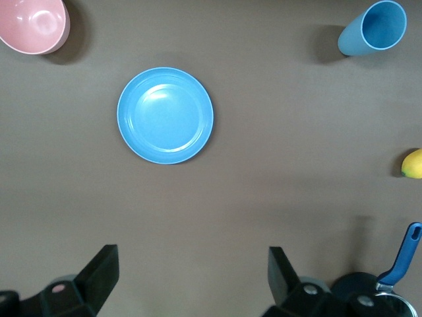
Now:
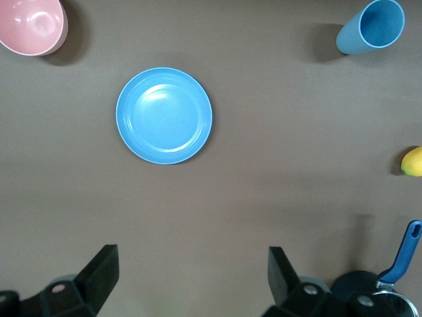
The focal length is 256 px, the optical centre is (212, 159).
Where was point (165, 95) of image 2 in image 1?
[167, 95]
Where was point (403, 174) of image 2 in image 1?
[403, 176]
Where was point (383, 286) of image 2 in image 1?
[382, 288]
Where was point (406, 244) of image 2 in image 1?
[406, 245]
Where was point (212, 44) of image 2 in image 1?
[214, 44]
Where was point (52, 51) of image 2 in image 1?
[53, 50]
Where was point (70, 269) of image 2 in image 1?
[69, 269]
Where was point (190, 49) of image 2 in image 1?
[192, 49]
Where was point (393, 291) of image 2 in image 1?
[392, 293]
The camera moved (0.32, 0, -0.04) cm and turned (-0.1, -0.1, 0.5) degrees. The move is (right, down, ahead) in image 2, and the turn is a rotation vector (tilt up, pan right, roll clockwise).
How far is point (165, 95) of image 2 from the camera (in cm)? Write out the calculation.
Same point in image 1: (167, 95)
Lens distortion: small
Without the rotation = (167, 95) rotated by (0.1, 0.1, -0.5) degrees = (167, 95)
Shift in x = 167 − 165 = 2 px, too small to triangulate
Depth ≈ 53.7 cm
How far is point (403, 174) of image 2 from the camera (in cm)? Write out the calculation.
Same point in image 1: (403, 176)
Lens distortion: small
Without the rotation = (403, 176) rotated by (0.1, 0.1, -0.5) degrees = (404, 174)
Shift in x = 404 − 403 = 1 px, too small to triangulate
Depth ≈ 58.4 cm
